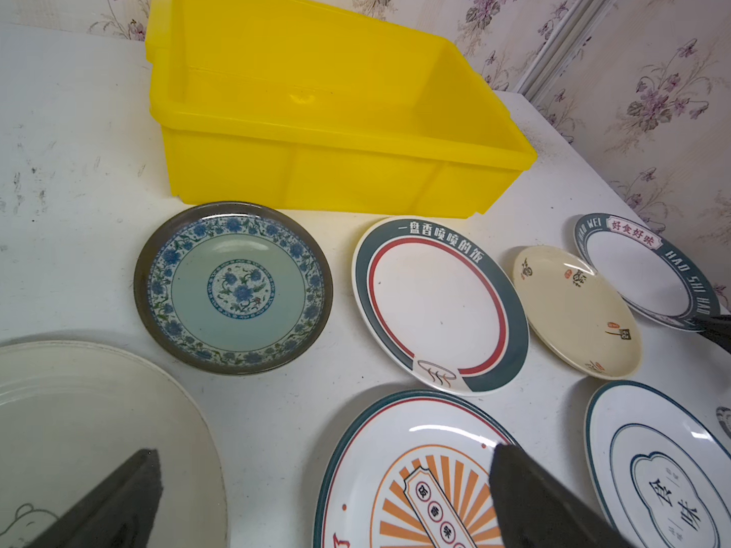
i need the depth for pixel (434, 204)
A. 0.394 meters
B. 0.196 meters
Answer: A. 0.394 meters
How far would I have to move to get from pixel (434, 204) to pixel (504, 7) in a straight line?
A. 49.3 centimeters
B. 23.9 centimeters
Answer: A. 49.3 centimeters
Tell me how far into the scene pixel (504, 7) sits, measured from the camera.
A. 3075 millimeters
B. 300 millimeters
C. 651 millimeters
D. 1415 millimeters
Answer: C. 651 millimeters
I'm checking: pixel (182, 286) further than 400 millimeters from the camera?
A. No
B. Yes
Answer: A. No
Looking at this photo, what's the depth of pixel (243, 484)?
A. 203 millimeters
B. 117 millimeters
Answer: A. 203 millimeters
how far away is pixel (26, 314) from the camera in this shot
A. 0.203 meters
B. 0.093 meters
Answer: A. 0.203 meters
